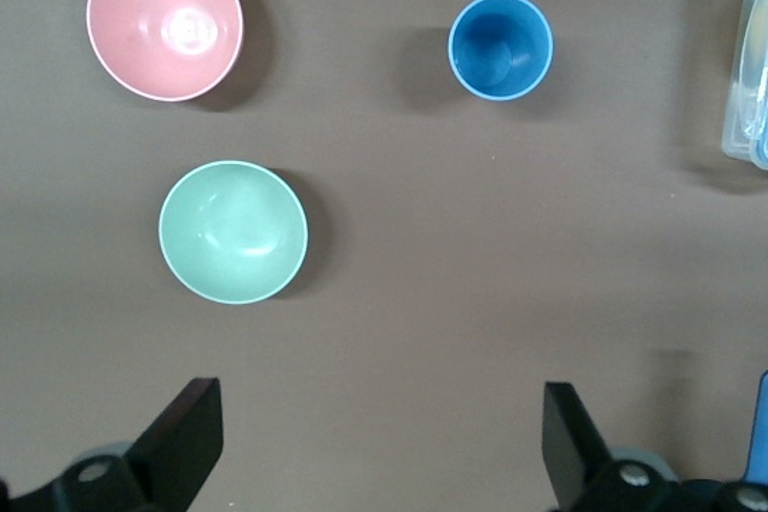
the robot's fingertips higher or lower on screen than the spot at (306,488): higher
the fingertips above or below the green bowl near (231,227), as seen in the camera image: below
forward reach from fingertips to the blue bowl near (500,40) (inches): 15.3
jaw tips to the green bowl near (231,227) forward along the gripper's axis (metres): 0.397
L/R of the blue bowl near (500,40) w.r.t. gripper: right
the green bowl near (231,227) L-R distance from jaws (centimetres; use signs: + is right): -18.1
